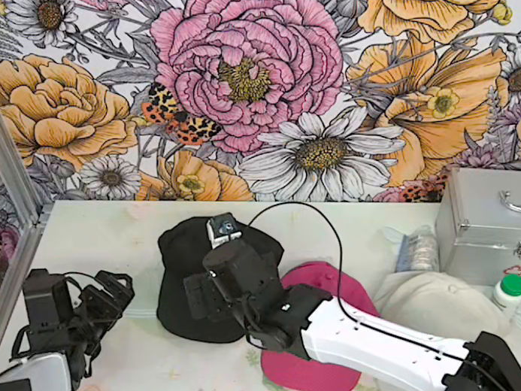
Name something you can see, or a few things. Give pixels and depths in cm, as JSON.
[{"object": "white blue tube package", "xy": [419, 251], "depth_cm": 113.5}, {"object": "white bottle green lid", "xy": [511, 289], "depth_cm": 98.2}]
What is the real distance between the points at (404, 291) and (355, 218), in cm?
33.4
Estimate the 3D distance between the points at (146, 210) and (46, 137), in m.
0.243
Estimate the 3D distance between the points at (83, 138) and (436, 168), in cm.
72.9
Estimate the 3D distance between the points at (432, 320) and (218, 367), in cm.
37.2
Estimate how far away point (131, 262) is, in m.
1.144
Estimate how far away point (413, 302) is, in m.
0.942
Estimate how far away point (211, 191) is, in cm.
125.6
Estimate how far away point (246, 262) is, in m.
0.690
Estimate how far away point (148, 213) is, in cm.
124.1
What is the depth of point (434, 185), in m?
1.244
